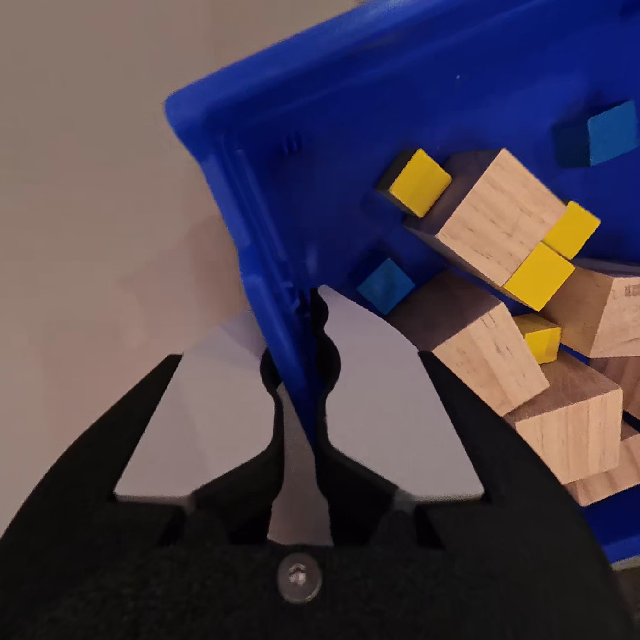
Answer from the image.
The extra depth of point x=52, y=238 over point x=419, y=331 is 72 millimetres.
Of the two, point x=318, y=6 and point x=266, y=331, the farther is point x=318, y=6.
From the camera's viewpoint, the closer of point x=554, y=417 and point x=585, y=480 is point x=554, y=417.
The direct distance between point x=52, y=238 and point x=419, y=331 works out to 239 millimetres.
